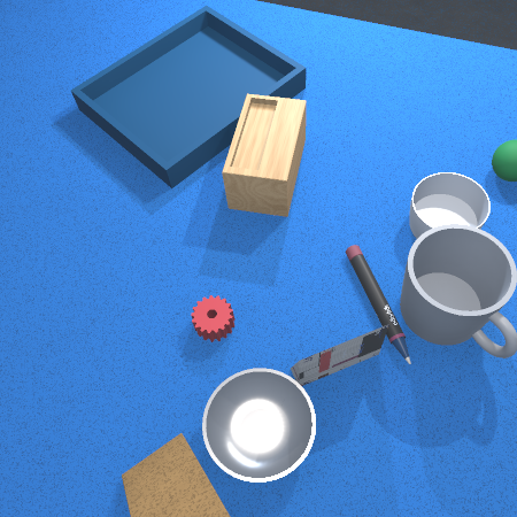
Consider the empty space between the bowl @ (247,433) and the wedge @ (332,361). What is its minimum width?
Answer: roughly 0.4 cm
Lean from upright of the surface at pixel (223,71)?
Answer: roughly 90°
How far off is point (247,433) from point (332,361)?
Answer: roughly 9.4 cm
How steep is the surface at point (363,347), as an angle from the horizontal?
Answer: roughly 90°
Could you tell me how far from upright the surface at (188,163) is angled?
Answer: roughly 0°
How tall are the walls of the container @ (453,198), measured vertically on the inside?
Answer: roughly 2.9 cm
